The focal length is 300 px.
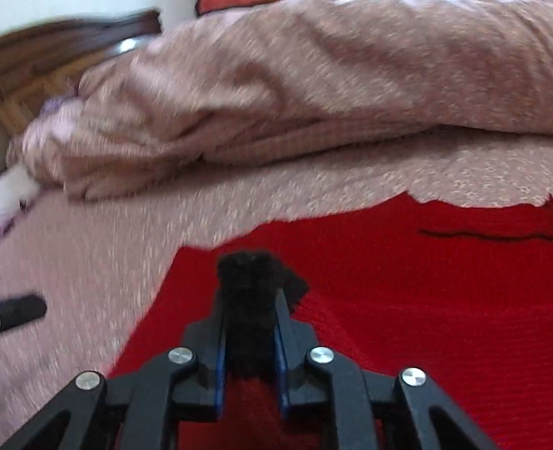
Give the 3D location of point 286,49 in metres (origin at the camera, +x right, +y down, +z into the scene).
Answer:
(0.014, -0.178, 0.271)

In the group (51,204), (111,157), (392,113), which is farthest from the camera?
(51,204)

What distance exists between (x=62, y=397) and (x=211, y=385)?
3.8 centimetres

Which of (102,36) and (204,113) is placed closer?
(204,113)

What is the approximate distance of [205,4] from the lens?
1.824 meters

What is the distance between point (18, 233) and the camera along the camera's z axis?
1.472 feet

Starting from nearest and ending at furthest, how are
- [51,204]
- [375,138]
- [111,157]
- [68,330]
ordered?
[68,330], [375,138], [111,157], [51,204]

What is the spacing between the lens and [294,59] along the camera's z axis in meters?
0.271

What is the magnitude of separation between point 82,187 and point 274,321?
1.613 ft

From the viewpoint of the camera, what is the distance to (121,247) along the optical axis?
0.997ft

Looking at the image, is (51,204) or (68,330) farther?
(51,204)

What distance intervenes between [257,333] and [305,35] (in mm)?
290

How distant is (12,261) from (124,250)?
0.293m

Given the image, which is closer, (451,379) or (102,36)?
(451,379)

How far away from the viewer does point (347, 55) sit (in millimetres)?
258

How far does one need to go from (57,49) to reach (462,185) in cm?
162.7

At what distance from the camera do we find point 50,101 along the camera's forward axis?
90.9cm

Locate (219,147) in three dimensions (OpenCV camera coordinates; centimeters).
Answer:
(-6.8, -9.4, 35.0)

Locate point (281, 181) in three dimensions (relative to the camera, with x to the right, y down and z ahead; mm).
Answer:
(5, -46, 315)

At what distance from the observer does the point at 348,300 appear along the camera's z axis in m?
0.175

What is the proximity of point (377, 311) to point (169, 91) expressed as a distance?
1.087 feet

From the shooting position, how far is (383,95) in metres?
0.264

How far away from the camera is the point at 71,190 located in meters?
0.461
